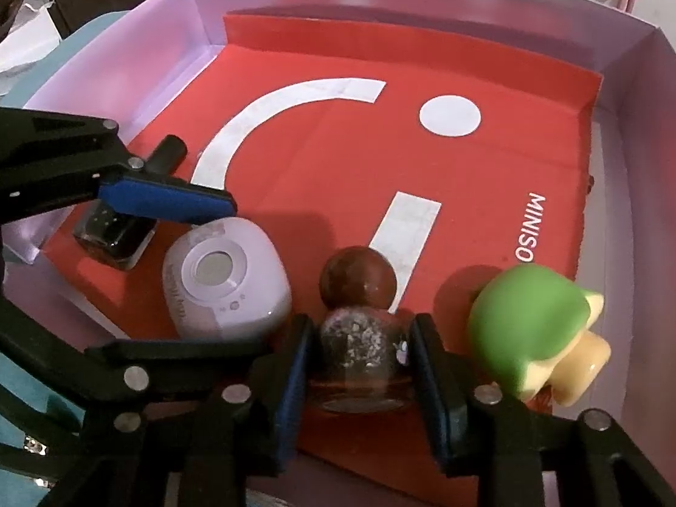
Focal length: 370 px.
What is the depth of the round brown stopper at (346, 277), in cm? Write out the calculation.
Physical size ≈ 2.6 cm
Endpoints: (319, 278), (395, 277)
Size in pixels = √((395 - 319)² + (278 - 277)²) = 76 px
Depth = focal length · physical size / size in pixels = 370 · 2.6 / 76 = 12.7 cm
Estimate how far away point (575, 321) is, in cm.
8.9
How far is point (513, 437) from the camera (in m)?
0.062
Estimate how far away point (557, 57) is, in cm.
17.1
